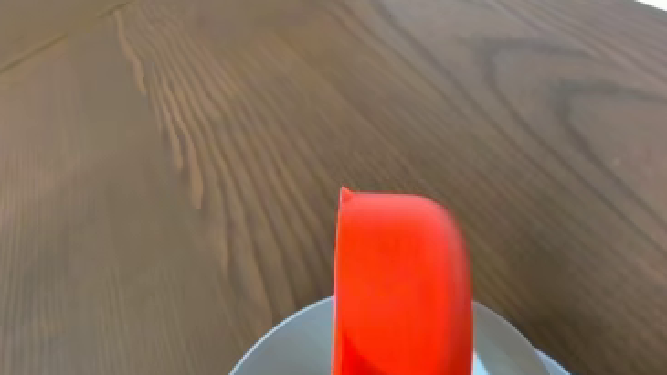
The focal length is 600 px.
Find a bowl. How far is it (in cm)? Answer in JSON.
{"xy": [280, 374], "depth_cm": 22.7}
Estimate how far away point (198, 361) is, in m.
0.34
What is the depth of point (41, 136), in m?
0.61
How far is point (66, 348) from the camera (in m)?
0.38
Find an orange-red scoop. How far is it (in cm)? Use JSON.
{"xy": [401, 262], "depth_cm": 11.4}
